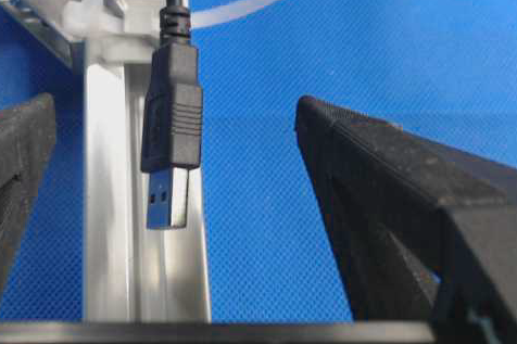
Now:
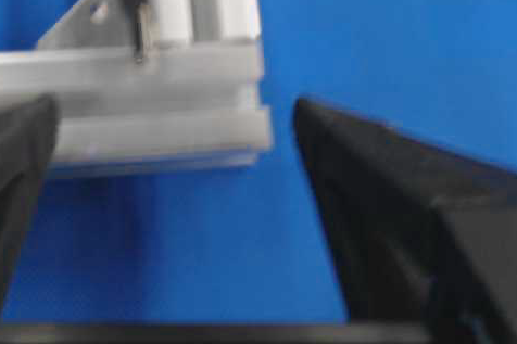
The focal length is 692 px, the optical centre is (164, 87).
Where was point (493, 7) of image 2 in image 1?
out of view
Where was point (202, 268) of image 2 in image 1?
out of view
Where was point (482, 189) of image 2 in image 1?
on the gripper
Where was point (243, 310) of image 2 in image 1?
out of view
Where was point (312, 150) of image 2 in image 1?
on the gripper
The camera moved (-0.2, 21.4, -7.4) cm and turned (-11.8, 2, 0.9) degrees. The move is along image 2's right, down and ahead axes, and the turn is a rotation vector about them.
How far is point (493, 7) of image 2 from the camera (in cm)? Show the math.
Same point in image 1: out of view, so can't triangulate
Depth by eye ≈ 22.5 cm
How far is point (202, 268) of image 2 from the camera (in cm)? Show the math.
Same point in image 1: out of view, so can't triangulate
Depth by eye ≈ 19.3 cm
